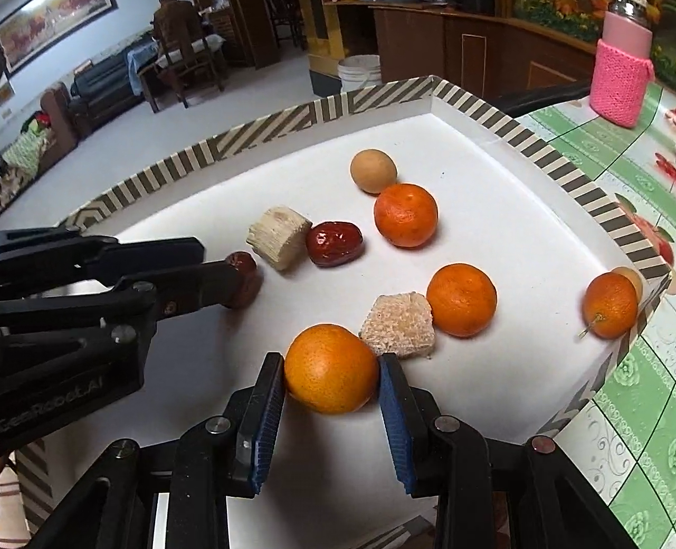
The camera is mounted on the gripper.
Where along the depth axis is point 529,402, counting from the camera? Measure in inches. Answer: 4.5 inches
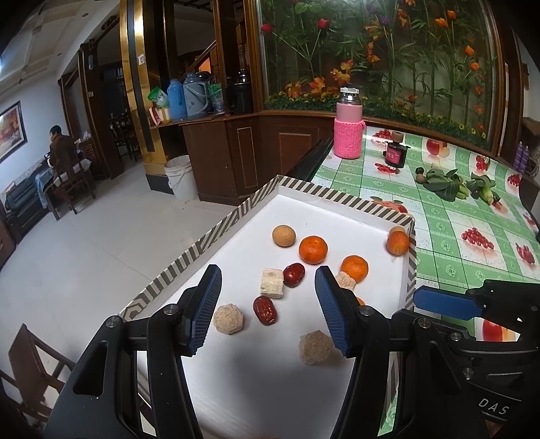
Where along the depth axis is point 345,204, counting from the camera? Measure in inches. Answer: 11.5 inches
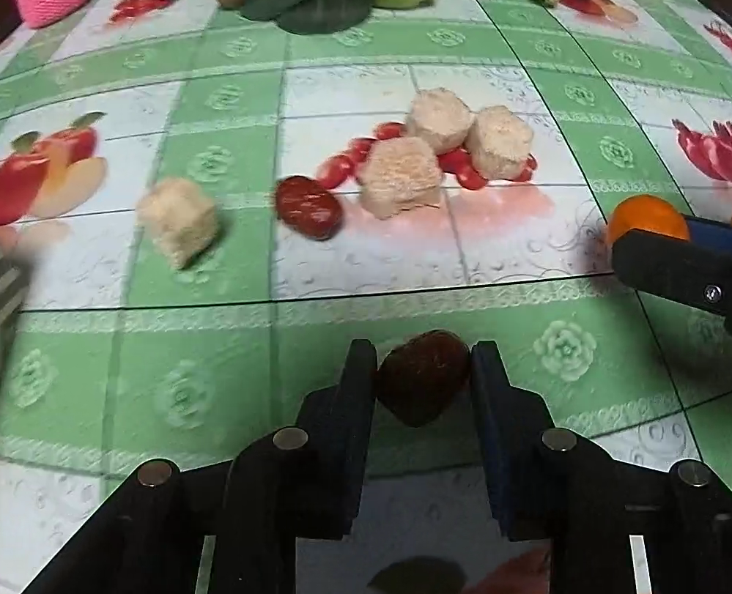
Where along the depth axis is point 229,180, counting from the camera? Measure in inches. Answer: 7.1 inches
